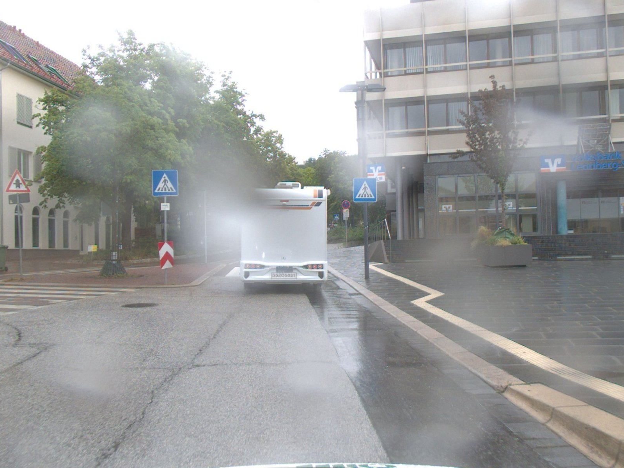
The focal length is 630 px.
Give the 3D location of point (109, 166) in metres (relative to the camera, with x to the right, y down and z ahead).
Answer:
(-6.42, -2.05, 20.01)

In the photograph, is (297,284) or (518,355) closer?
(518,355)

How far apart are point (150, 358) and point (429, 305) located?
6715mm

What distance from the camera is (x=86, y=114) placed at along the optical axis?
21704mm

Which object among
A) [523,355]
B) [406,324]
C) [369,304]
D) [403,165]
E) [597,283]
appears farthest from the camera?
[403,165]

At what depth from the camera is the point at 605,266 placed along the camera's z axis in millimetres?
20279

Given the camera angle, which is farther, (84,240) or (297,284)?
(84,240)

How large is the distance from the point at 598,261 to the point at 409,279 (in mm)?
10529

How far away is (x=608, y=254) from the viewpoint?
80.5ft

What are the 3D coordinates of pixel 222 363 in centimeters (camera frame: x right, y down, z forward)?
(-107, 148, 753)

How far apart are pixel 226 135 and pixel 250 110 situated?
2.51 m

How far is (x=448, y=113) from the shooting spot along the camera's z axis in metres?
38.0

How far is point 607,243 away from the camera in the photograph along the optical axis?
25.7 metres

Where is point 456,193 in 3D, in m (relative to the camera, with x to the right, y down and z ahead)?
(7.59, -2.04, 32.90)

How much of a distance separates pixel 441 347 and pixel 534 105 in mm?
31769

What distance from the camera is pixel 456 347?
846 cm

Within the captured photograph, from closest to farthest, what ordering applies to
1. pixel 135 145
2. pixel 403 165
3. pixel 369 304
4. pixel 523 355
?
pixel 523 355 → pixel 369 304 → pixel 135 145 → pixel 403 165

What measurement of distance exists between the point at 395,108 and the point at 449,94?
368 centimetres

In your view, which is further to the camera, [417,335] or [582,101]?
[582,101]

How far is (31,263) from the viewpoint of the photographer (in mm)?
31729

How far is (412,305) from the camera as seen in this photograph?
12.8m

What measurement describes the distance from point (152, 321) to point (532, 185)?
25394 mm

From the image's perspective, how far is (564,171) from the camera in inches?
1246
